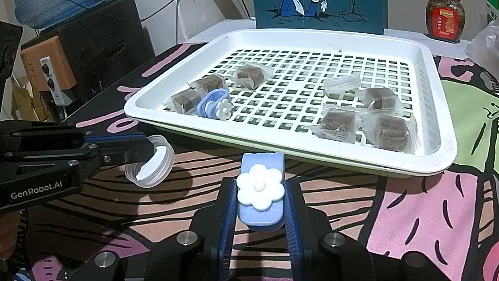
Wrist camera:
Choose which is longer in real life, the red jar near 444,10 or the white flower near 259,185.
The red jar.
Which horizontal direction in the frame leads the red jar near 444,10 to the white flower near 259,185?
Left.
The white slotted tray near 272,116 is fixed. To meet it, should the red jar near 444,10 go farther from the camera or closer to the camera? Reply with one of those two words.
Closer.
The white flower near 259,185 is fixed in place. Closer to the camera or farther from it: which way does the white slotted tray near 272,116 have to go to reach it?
Closer.
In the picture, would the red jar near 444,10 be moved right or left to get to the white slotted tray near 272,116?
Left.
